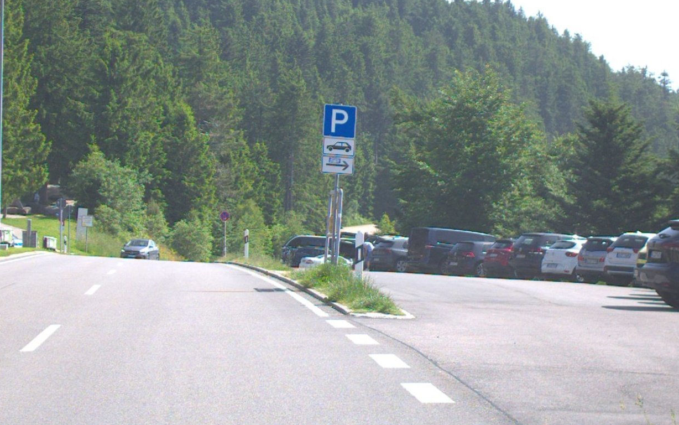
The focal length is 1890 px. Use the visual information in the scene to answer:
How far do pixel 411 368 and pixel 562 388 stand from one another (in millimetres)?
1981

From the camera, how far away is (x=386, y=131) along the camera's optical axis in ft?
112

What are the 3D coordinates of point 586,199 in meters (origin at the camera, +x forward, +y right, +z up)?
(78.39, 10.17, 0.52)

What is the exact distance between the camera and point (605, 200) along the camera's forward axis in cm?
7747

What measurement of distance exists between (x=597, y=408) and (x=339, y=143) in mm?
20180

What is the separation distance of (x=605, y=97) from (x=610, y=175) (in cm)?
341

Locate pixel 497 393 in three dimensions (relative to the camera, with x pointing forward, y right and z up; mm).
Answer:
(15018, 1247, -1420)

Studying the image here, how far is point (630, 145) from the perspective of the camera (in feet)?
255

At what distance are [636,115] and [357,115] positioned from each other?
45680 mm

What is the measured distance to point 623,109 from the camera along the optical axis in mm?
78631

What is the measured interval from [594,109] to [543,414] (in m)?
66.0

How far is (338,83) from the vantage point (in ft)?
113

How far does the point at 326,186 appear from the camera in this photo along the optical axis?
113ft

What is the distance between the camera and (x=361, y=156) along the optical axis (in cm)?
3459

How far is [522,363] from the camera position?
59.6ft

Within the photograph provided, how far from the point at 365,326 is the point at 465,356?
447cm

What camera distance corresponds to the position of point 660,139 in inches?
3089

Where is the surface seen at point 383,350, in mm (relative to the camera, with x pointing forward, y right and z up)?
(19282, 446, -1393)
